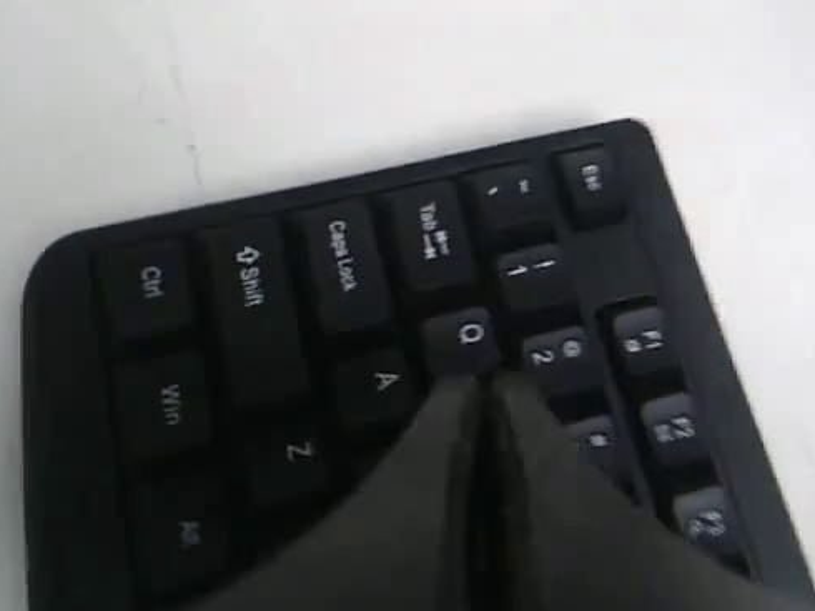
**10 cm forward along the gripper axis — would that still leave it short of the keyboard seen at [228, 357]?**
No.

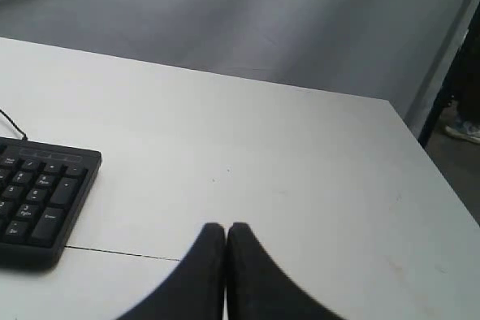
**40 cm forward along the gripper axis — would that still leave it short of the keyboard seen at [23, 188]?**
No.

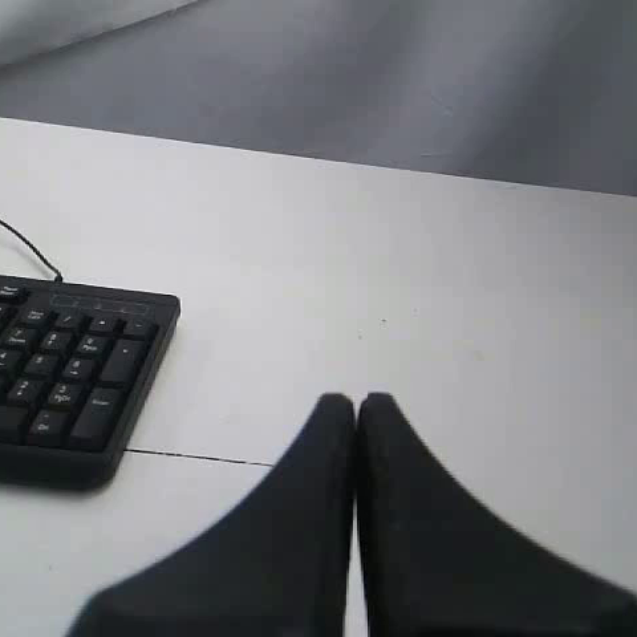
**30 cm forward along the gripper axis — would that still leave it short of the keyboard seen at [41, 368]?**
No.

